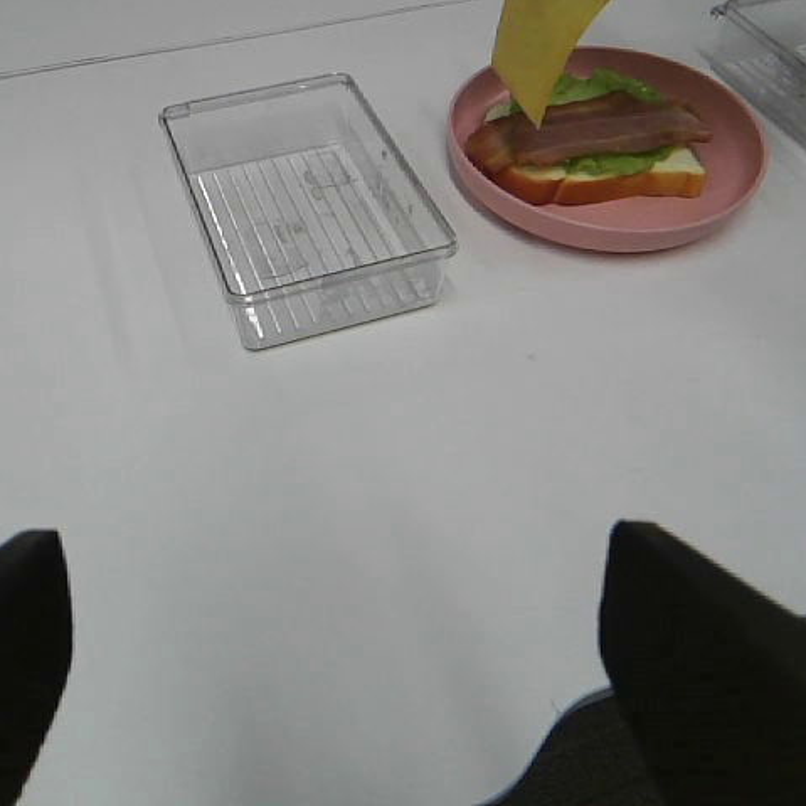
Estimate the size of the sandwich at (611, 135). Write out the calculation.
Real size ≈ 16.3 cm
Edges: (464, 146), (708, 128)
Size in pixels = √((708 − 464)² + (146 − 128)²) = 245 px
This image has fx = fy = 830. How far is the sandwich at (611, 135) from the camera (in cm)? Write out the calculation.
Depth = focal length × real size ÷ size in pixels = 830 × 16.3 ÷ 245 = 55.2 cm
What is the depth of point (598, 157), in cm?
54.7
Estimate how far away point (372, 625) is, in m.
0.369
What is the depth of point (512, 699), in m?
0.349
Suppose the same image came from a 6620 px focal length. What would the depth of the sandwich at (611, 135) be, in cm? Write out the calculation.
Depth = focal length × real size ÷ size in pixels = 6620 × 16.3 ÷ 245 = 440.4 cm
